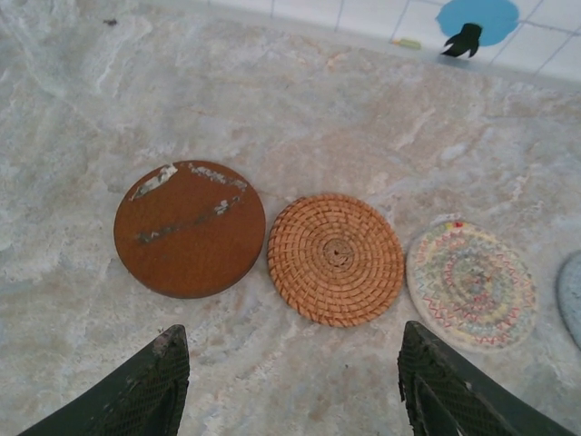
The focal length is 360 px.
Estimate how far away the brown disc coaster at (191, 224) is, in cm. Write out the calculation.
Physical size ≈ 10.8 cm
Edges: (113, 229), (264, 229)
Size in pixels = 264 - 113 = 151 px
Depth = focal length * physical size / size in pixels = 360 * 10.8 / 151 = 25.7 cm
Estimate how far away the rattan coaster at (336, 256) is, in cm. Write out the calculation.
Physical size ≈ 10.6 cm
Edges: (268, 260), (403, 260)
Size in pixels = 403 - 268 = 135 px
Depth = focal length * physical size / size in pixels = 360 * 10.6 / 135 = 28.3 cm
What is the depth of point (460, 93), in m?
0.384
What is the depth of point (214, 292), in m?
0.247
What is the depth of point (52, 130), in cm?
29.5
